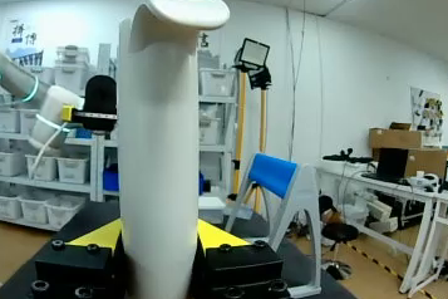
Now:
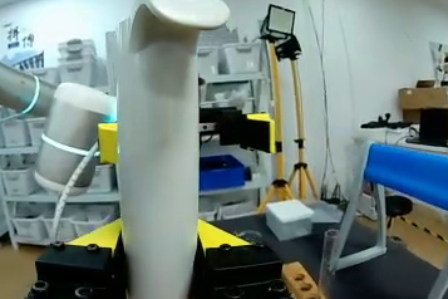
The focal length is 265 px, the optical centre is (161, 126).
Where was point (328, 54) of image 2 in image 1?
[302, 88]
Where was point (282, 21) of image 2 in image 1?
[256, 54]
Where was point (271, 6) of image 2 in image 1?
[246, 40]
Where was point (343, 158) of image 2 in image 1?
[303, 185]
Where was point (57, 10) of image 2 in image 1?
[60, 15]
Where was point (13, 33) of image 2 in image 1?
[18, 29]
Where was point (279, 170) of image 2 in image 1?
[234, 185]
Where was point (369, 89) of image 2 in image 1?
[339, 125]
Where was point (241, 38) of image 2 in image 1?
[221, 64]
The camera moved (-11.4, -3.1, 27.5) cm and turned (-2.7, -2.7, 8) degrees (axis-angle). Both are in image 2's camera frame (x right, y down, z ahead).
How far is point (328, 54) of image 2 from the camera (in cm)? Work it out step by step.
Same point in image 1: (302, 88)
Lens distortion: too large to triangulate
Depth ≈ 238.7 cm
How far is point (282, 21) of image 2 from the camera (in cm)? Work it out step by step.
Same point in image 1: (256, 54)
Lens distortion: too large to triangulate
Depth ≈ 170.1 cm
